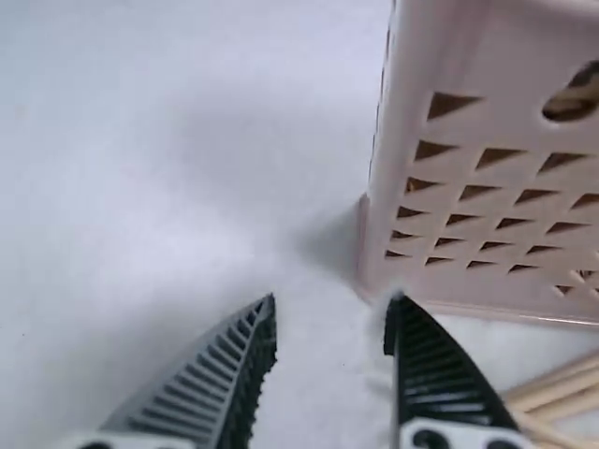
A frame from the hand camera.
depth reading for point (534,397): 7 inches
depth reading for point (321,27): 13 inches
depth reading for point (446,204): 5 inches
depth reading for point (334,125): 10 inches
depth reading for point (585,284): 6 inches
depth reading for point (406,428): 3 inches
